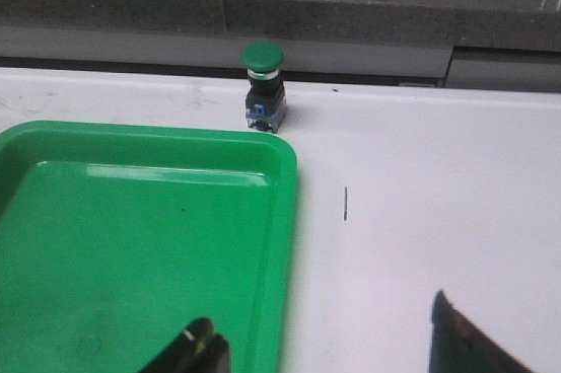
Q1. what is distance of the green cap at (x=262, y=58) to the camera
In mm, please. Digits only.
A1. 437

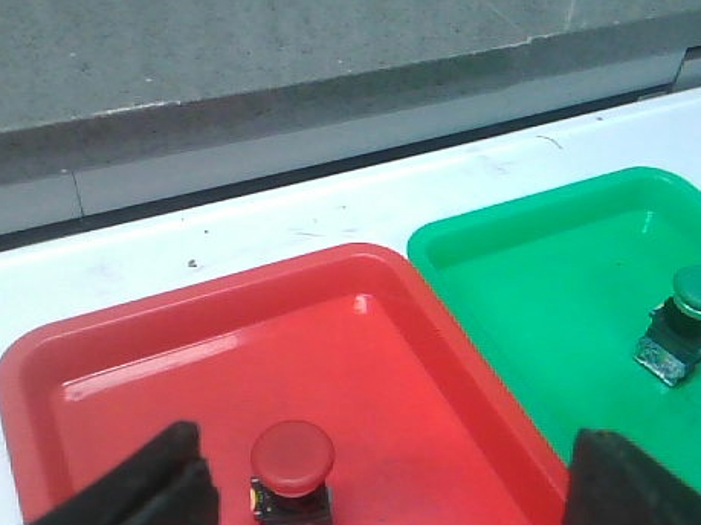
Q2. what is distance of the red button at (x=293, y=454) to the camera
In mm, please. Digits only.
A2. 343

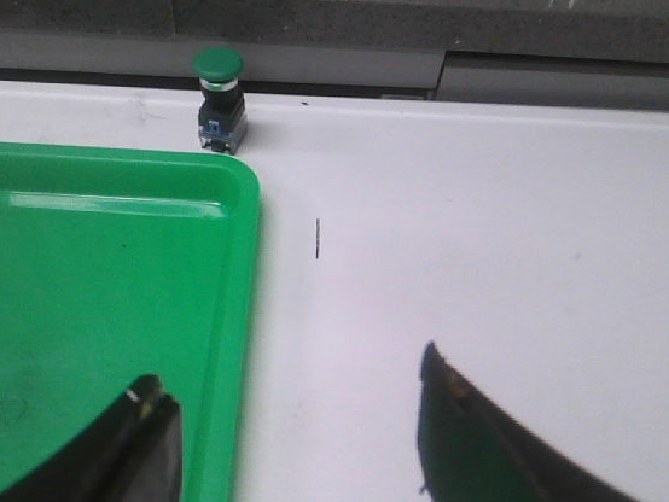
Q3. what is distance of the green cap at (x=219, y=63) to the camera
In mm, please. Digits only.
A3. 438

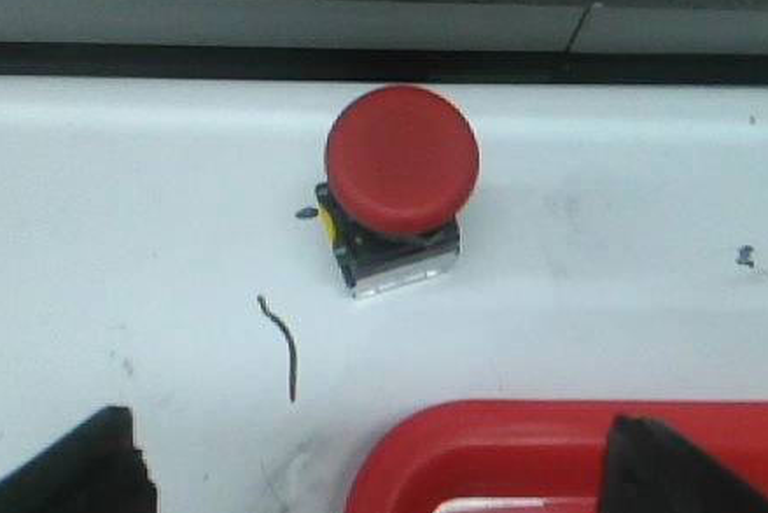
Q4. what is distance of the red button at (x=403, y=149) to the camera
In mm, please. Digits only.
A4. 212

